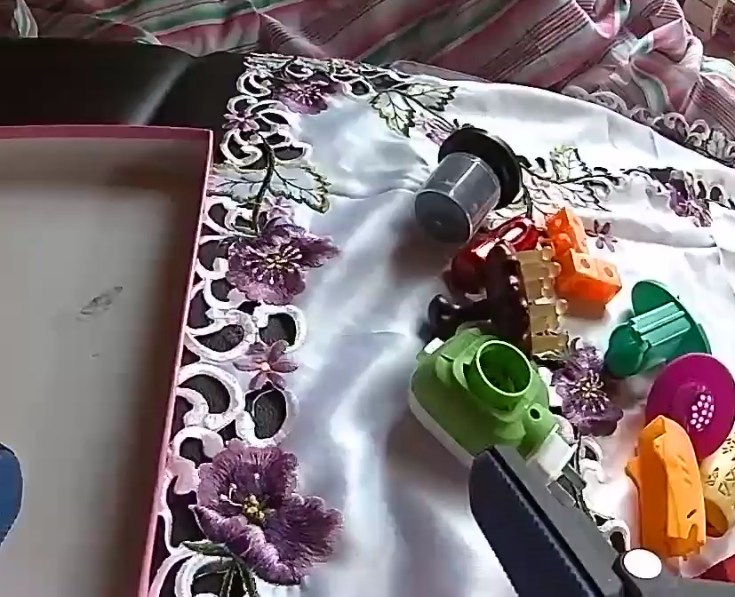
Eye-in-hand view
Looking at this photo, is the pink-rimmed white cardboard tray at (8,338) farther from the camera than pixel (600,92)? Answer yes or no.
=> no
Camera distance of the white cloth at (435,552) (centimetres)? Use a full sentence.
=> The camera sees the white cloth at (435,552) at a depth of 19.4 cm.
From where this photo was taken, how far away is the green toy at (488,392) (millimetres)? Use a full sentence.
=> The green toy at (488,392) appears at a camera distance of 214 mm.
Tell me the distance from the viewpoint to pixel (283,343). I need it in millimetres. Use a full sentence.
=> The camera is separated from pixel (283,343) by 245 mm.
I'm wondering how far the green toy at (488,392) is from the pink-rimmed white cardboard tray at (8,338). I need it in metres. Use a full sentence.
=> The segment joining the pink-rimmed white cardboard tray at (8,338) and the green toy at (488,392) has a length of 0.211 m.
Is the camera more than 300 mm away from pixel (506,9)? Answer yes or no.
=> yes
